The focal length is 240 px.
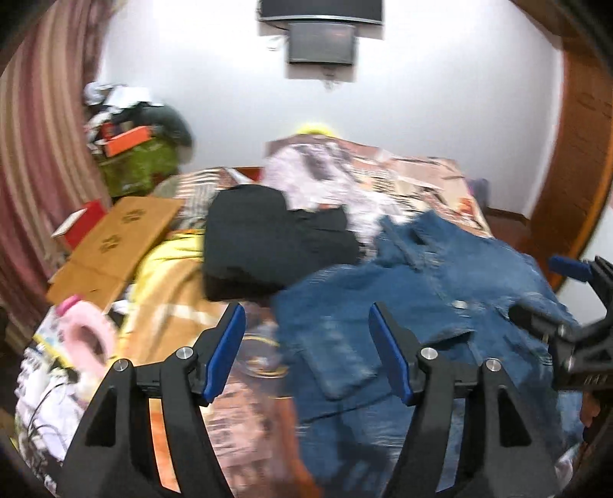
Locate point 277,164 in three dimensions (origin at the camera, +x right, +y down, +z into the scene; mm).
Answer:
(-85, -236, 642)

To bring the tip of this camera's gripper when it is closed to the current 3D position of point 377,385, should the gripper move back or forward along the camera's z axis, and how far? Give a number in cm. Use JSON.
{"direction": "forward", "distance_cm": 8.1}

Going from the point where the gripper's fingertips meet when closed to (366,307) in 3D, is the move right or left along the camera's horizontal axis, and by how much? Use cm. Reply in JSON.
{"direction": "right", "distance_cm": 7.8}

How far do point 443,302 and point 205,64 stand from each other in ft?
5.548

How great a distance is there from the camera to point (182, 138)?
1.315 m

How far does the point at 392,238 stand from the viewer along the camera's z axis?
1.160 feet

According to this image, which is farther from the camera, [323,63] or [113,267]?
[323,63]

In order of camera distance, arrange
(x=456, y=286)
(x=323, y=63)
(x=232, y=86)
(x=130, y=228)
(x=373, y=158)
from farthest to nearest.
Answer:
(x=232, y=86) → (x=323, y=63) → (x=373, y=158) → (x=130, y=228) → (x=456, y=286)

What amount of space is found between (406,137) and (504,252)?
127.5cm

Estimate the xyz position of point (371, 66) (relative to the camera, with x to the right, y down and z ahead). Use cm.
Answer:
(38.2, -107.6, 106.5)

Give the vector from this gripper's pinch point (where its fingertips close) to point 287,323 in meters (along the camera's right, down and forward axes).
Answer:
(-0.027, 0.070, 0.180)

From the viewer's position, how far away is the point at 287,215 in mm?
465

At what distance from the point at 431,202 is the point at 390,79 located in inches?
38.96

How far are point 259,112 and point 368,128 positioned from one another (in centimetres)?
69.7

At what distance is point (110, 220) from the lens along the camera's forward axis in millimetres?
599

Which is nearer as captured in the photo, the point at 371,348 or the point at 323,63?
the point at 371,348

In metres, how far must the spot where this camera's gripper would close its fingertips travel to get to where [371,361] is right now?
0.156

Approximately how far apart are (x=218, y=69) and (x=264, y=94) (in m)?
0.360

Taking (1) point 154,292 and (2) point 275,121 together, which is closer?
(1) point 154,292

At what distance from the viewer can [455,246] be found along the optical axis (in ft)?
1.177

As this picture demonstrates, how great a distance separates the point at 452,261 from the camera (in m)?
0.345

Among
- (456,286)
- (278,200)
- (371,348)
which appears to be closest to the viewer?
(371,348)

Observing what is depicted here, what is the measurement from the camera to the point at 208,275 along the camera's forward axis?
1.120 feet

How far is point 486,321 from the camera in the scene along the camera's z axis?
0.231 metres

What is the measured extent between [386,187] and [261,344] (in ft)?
1.835

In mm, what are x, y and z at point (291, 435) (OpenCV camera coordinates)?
(-19, 229, 218)

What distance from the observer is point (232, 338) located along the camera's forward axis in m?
0.093
